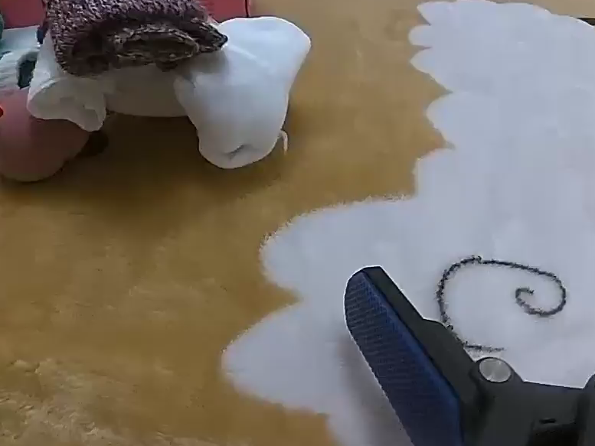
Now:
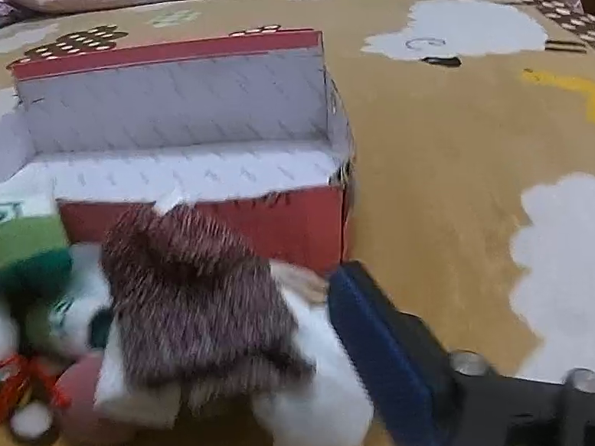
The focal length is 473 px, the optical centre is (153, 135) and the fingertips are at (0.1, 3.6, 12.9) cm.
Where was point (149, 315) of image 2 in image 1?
out of view
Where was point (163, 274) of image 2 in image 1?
out of view
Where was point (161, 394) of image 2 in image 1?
[89, 81]
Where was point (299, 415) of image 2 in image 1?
[218, 92]
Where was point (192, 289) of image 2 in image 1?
out of view
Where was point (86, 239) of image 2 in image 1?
[15, 24]
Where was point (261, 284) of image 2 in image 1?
out of view
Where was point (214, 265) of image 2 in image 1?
out of view
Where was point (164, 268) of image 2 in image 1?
out of view
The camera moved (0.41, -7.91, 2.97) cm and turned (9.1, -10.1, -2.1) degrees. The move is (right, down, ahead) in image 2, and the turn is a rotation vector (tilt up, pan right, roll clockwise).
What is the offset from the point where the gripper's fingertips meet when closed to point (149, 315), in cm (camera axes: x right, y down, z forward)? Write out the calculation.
Match in image 1: out of view, so can't triangulate
Depth by eye: about 13.1 cm
Right of the camera: about -0.1 cm
Down from the camera: about 5.3 cm
Offset = (right, down, depth) - fingertips = (-0.1, 5.3, 13.1) - (0.1, 3.6, 12.9) = (-0.2, 1.7, 0.2) cm
Between the fingers? maybe
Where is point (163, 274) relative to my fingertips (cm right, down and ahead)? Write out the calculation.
Match in image 1: out of view, so can't triangulate
Depth by eye: about 13.6 cm
Right of the camera = (x - centre x) * depth / focal length = (163 - 153) * 13.6 / 473 = 0.3 cm
Down from the camera = (y - centre y) * depth / focal length = (274 - 135) * 13.6 / 473 = 4.0 cm
Offset = (right, down, depth) - fingertips = (0.3, 4.0, 13.6) - (0.1, 3.6, 12.9) = (0.2, 0.4, 0.7) cm
Between the fingers? maybe
